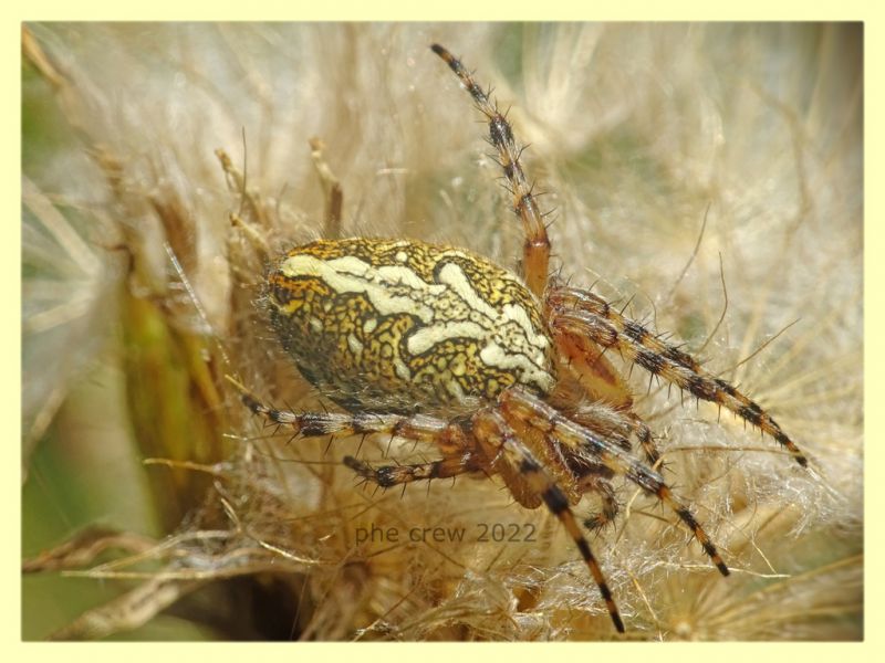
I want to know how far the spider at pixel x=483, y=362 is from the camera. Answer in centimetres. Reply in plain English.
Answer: The depth is 4.3 cm.
